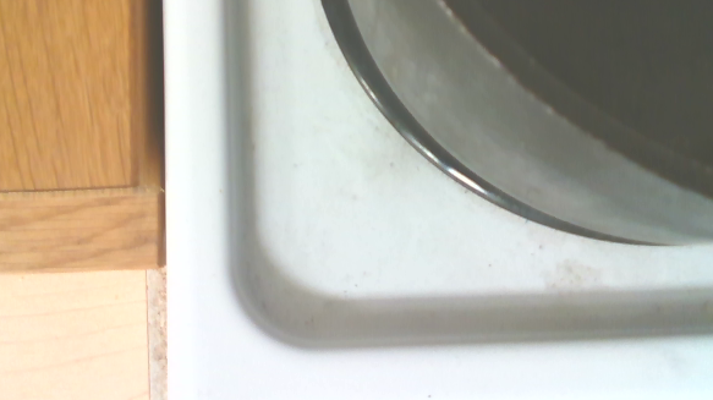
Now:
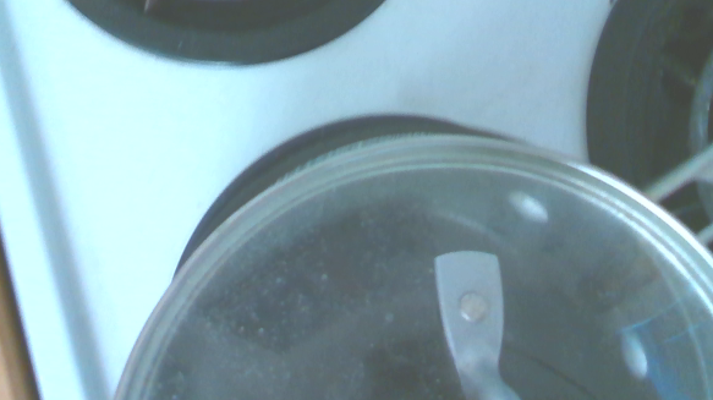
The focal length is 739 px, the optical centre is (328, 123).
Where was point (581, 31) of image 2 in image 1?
out of view
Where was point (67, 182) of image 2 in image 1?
out of view
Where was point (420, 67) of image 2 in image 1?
out of view
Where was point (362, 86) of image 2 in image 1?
out of view
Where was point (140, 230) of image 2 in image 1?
out of view
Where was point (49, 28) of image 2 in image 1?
out of view
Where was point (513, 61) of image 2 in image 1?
out of view
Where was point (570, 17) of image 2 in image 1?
out of view
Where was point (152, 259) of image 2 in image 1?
out of view
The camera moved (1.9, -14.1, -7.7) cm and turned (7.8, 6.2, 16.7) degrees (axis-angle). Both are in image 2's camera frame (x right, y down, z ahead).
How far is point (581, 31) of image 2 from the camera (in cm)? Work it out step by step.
Same point in image 1: out of view, so can't triangulate
Depth by eye: about 33.9 cm
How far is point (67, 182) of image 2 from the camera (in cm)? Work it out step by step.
Same point in image 1: out of view, so can't triangulate
Depth by eye: about 31.0 cm
